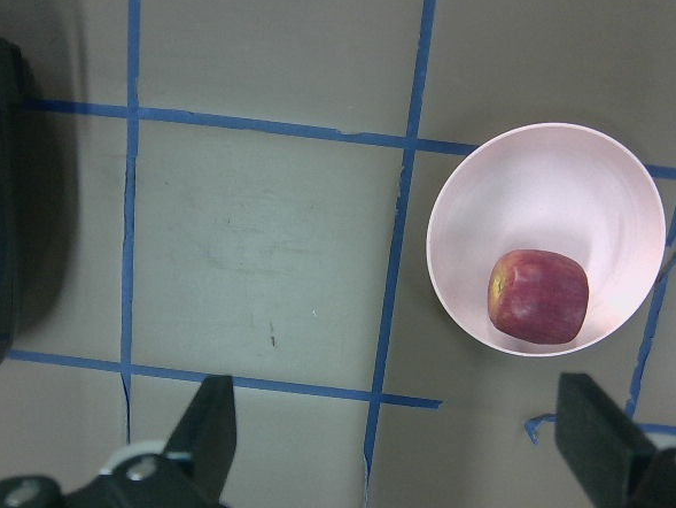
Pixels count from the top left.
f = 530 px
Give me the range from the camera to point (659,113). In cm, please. Estimated at 45 cm.
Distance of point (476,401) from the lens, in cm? About 49 cm.
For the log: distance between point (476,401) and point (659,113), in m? roughly 0.30 m
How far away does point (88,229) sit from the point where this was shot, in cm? Roughly 49 cm from the viewpoint.
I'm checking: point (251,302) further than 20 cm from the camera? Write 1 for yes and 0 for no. 1
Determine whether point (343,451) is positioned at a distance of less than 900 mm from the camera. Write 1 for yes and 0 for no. 1
